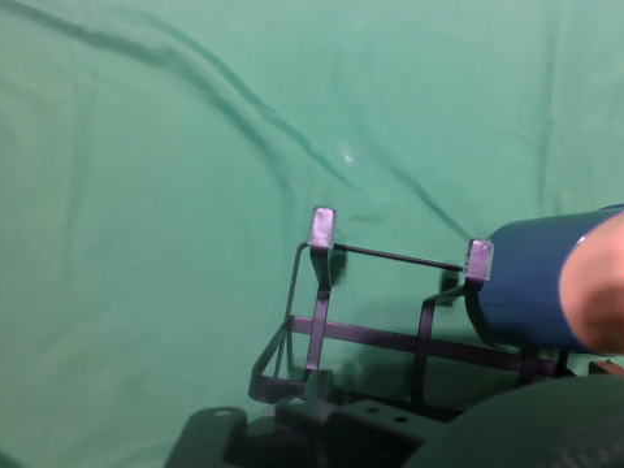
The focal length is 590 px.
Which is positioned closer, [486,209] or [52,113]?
[486,209]

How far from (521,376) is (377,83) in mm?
236

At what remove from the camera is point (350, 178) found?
426 millimetres

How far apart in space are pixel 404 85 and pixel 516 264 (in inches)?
6.38

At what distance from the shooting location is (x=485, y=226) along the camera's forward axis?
41.8cm

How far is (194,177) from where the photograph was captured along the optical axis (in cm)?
43.6

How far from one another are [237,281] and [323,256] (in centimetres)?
15.7

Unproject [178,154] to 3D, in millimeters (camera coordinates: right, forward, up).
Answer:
(-96, 437, 58)

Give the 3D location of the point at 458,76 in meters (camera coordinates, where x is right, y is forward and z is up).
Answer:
(0.105, 0.418, 0.114)

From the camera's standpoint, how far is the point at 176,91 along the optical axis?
43.7cm

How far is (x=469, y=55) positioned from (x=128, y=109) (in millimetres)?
251

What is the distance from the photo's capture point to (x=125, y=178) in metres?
0.44

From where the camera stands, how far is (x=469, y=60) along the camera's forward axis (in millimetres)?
418

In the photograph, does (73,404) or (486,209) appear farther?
(73,404)

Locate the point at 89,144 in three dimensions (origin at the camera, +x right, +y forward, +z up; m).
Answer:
(-0.161, 0.443, 0.065)

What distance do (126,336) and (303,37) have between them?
253 mm

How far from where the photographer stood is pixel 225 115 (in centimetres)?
43.4

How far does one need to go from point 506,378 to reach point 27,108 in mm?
400

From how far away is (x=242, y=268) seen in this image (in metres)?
0.43

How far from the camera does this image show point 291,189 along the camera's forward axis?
0.43m

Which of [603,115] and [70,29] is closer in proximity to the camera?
[603,115]
